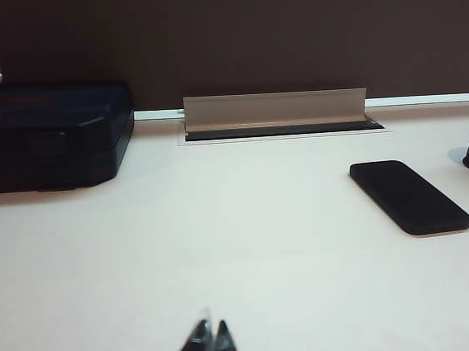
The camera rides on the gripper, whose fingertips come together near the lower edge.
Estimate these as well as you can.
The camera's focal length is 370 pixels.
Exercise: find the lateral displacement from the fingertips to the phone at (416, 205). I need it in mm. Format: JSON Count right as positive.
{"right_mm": 202}
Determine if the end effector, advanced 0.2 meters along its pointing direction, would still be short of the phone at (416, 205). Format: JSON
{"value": true}
